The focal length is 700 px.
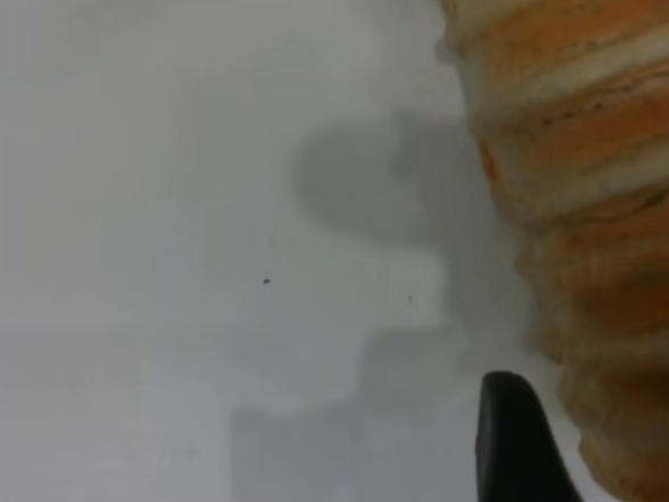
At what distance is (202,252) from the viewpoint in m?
0.19

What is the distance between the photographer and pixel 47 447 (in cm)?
20.0

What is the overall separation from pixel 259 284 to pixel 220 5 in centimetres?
7.2

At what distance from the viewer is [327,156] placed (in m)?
0.18

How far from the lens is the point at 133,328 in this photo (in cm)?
19.5

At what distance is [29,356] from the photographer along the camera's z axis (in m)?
0.20

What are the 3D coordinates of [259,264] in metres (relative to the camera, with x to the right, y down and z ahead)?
(-0.020, 0.004, 0.187)

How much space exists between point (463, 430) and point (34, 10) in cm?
15.7

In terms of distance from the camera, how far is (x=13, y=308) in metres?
0.20

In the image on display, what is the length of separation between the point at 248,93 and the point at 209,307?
0.189 feet

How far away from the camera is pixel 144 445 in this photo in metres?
0.20

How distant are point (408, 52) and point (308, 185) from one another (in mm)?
41

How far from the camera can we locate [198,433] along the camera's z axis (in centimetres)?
19.4

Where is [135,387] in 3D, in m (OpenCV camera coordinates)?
(-0.055, 0.038, 0.196)

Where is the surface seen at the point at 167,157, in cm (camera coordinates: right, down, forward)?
(-4.3, -2.4, 18.5)

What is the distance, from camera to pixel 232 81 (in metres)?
0.18

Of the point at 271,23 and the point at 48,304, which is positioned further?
the point at 48,304

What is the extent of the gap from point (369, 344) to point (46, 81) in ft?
0.36

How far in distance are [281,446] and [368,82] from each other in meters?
0.10
